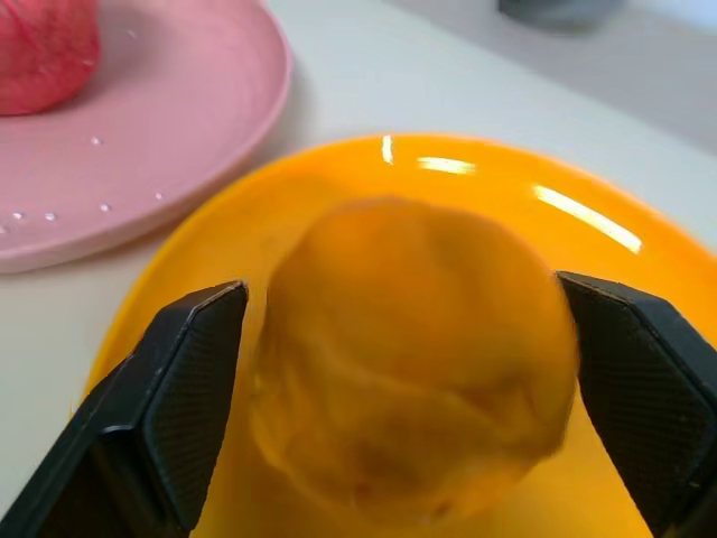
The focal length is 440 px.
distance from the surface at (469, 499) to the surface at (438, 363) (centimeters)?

Approx. 2.7 cm.

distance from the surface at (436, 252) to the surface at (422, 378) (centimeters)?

Approx. 2.3 cm.

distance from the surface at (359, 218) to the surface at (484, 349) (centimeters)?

Approx. 3.5 cm.

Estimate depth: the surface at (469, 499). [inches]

Approx. 3.1 in.

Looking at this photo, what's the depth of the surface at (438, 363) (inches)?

Approx. 2.8 in.

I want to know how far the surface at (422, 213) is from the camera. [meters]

Approx. 0.087 m.

